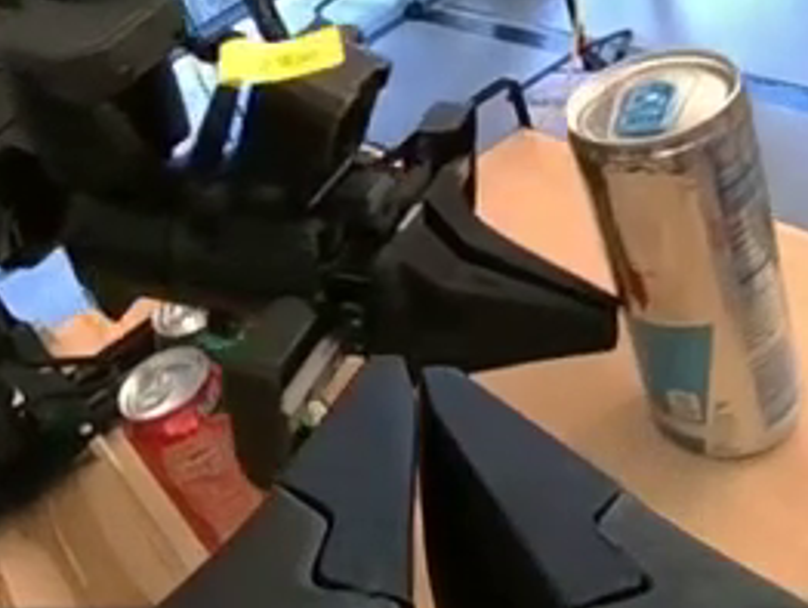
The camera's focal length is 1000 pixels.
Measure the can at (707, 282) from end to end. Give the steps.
Physical span ≈ 14.0 cm
Edge pixels: (642, 61), (757, 452)
Span in pixels = √((757 - 642)² + (452 - 61)²) = 408 px
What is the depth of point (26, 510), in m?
0.708
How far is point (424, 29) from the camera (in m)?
3.272
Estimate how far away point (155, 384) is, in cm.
55.4
